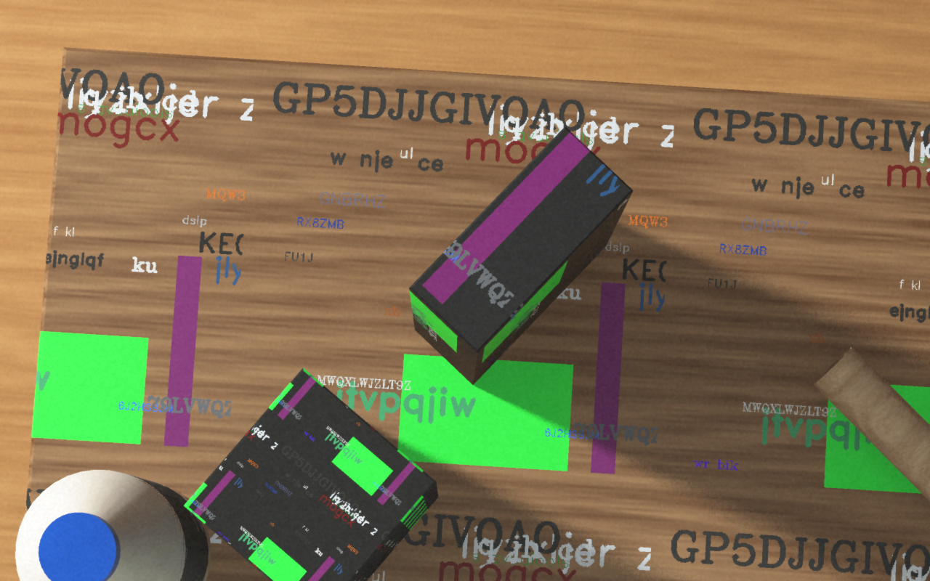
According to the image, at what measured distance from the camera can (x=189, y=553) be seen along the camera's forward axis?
106.0 centimetres

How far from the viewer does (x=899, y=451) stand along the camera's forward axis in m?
1.144

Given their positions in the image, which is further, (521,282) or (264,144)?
(264,144)

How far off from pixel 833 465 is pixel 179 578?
1.041 ft

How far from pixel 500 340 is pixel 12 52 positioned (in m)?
0.898

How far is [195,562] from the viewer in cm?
108.9

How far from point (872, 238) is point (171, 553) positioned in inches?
14.64

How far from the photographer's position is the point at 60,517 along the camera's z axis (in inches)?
38.16

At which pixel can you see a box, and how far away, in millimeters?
(313, 490), 957 millimeters

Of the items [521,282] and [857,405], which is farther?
[857,405]

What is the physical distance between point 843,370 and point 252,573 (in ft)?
0.941

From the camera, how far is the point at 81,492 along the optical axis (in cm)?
101.1

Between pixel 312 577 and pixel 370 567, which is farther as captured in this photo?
pixel 370 567

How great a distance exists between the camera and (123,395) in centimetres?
116.7

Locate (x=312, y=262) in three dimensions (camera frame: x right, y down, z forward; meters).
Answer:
(-0.071, -0.013, 1.175)

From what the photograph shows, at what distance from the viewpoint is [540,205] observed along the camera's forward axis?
3.278 ft

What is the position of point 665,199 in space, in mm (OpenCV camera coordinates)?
(94, -43, 1179)

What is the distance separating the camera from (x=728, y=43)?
73.58 inches
